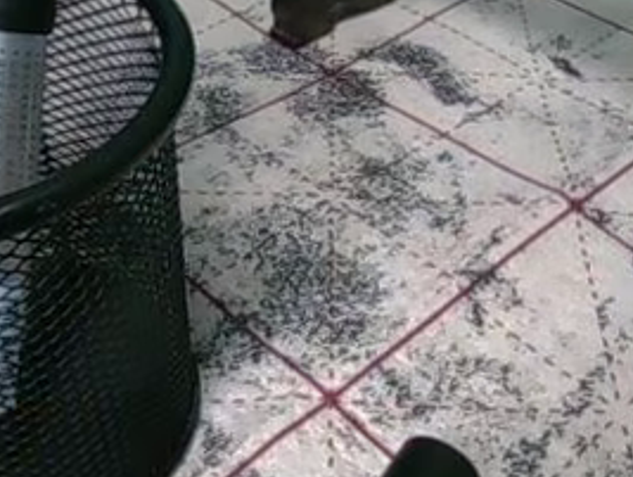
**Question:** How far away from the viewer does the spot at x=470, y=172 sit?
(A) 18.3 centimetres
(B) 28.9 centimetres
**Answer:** B

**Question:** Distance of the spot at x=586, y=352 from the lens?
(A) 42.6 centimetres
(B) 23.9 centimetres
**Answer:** B

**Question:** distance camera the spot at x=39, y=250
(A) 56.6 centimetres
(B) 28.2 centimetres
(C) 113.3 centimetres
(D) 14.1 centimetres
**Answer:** D

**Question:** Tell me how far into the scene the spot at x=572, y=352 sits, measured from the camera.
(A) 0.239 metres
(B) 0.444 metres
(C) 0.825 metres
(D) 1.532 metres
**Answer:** A

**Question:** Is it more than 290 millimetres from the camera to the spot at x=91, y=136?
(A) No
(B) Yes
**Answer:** A

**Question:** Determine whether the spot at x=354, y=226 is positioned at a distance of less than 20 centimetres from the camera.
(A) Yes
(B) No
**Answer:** B

